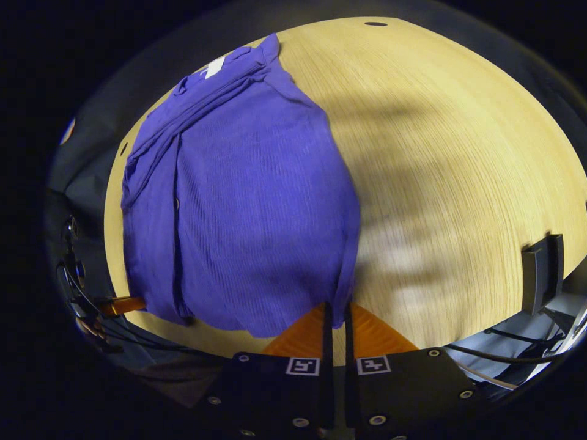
Query: Where along the depth axis is the spot at column 215, row 208, counting from the camera? (in cm) Just the number.
Result: 17.1
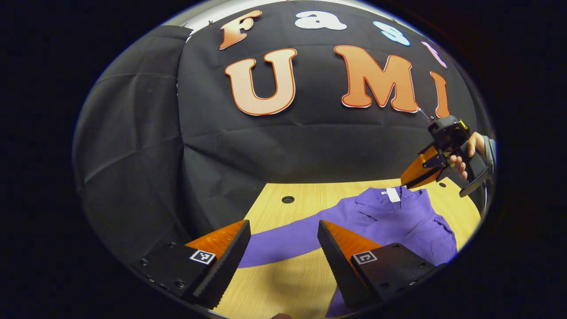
Query: Where along the depth axis is the spot at column 290, row 125, counting from the camera? (in cm) Just the number.
Result: 59.0
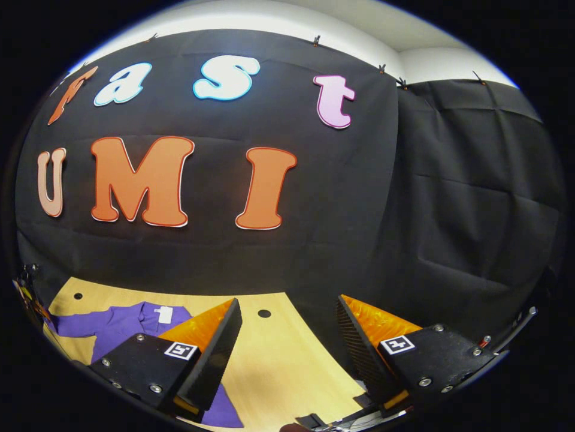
Query: Where along the depth axis is the spot at column 172, row 173, counting from the camera? (in cm) Just the number.
Result: 45.6
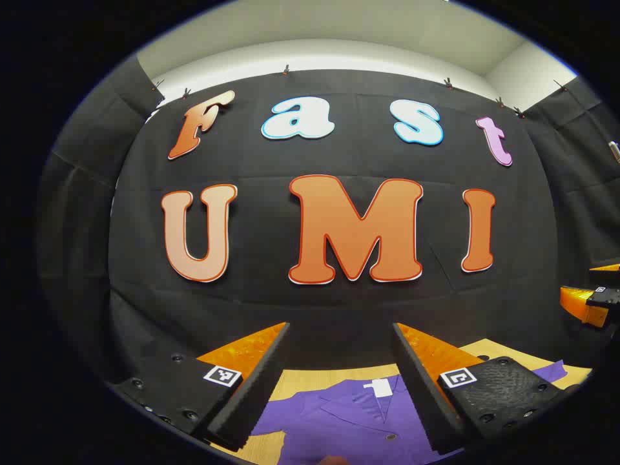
Query: Where along the depth axis is the white neck tag located at column 380, row 388, counting from the camera? (in cm) Just the number.
Result: 44.3
